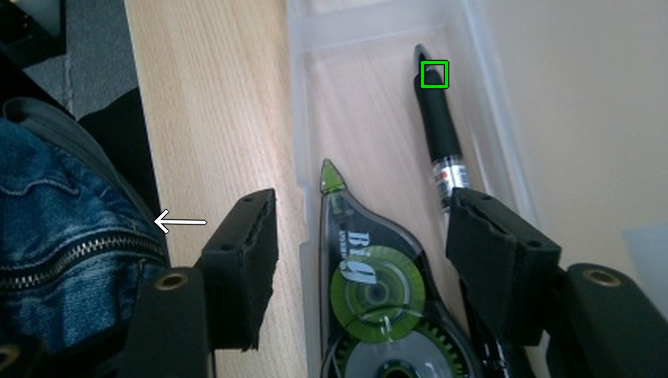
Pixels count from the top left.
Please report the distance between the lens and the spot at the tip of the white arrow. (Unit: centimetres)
~21.2 centimeters.
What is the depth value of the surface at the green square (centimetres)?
~13.8 centimeters.
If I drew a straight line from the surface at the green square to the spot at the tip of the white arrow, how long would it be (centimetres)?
~18.0 centimeters.
